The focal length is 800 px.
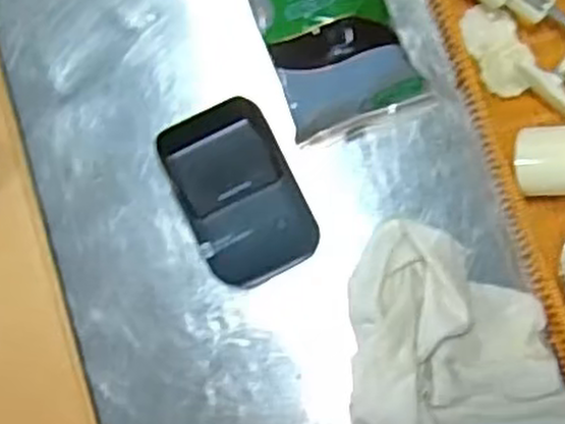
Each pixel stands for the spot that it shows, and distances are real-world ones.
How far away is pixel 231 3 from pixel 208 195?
161 millimetres

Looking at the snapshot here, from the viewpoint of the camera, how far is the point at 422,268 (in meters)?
0.592

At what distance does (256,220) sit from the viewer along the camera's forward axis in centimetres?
57.5

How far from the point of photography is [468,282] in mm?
598

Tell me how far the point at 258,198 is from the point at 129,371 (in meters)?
0.169

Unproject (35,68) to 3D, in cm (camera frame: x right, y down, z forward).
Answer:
(-19.3, -11.3, 64.0)

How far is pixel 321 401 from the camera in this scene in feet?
1.977

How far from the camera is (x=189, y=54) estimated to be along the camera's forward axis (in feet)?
2.066

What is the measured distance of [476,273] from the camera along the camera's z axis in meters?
0.607

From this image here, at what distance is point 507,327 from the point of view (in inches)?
23.62

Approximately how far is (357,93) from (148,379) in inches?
10.61

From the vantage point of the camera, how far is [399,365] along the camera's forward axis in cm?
57.6

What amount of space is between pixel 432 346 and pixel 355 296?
67mm

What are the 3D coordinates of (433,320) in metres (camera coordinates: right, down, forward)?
(0.111, 0.079, 0.580)

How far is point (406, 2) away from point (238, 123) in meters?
0.173

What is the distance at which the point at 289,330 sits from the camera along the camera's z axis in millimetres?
614

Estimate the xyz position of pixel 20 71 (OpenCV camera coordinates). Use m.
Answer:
(-0.205, -0.111, 0.641)

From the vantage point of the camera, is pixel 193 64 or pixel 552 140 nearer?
pixel 552 140

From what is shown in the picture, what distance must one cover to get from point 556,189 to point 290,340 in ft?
0.745

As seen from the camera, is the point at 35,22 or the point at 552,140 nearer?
the point at 552,140
